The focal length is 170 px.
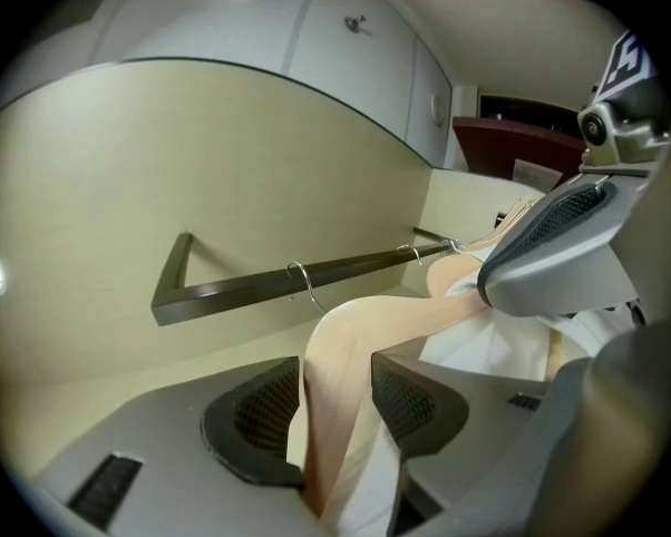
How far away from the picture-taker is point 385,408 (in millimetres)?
70

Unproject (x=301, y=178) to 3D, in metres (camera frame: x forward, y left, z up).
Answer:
(0.305, 0.066, 0.176)

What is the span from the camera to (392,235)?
60.1cm

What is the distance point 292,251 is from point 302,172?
0.539ft

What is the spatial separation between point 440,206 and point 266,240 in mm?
673

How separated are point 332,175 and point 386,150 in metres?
0.203

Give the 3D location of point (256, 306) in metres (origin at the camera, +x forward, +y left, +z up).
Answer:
(0.355, 0.178, -0.086)

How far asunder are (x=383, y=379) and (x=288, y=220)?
31.7cm

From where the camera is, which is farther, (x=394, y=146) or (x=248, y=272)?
(x=394, y=146)

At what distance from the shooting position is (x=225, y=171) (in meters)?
0.217

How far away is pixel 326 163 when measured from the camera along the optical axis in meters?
0.321

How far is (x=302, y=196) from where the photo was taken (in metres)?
0.323

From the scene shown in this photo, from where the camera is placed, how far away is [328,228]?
399mm

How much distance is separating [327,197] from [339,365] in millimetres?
347

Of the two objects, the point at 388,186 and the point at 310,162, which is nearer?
the point at 310,162

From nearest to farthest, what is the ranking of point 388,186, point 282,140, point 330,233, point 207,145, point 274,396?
point 274,396 < point 207,145 < point 282,140 < point 330,233 < point 388,186

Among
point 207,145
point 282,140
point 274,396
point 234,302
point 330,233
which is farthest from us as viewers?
point 330,233

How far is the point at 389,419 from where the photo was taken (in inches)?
2.56

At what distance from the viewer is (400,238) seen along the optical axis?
0.651 meters

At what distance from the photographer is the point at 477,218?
514 millimetres

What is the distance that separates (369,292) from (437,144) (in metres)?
0.992

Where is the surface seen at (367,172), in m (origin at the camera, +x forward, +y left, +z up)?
(0.401, -0.082, 0.251)

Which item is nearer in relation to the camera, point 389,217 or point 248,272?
point 248,272
